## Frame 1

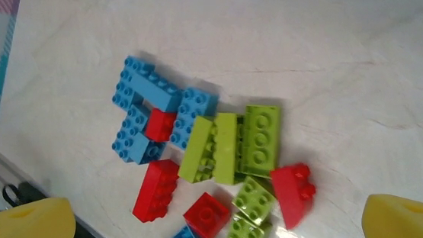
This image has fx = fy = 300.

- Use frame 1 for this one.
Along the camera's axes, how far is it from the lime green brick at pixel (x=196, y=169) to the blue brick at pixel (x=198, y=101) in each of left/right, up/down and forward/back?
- Right 0.1 centimeters, up 6.4 centimeters, forward 1.8 centimeters.
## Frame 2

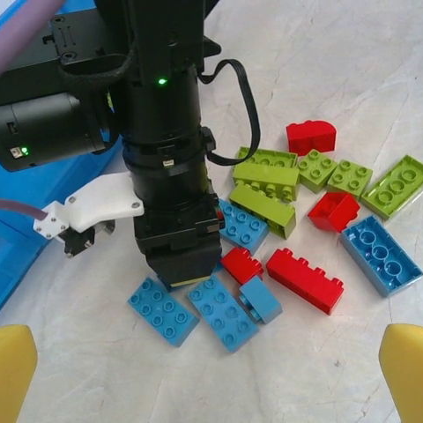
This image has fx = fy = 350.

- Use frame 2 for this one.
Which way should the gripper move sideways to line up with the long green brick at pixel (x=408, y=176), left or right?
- Right.
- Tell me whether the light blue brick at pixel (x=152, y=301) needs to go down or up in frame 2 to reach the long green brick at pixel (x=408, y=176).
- Up.
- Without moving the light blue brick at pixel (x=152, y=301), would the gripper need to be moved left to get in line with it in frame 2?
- Yes.
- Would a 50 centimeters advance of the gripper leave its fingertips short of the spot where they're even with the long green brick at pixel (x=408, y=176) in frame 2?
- No.
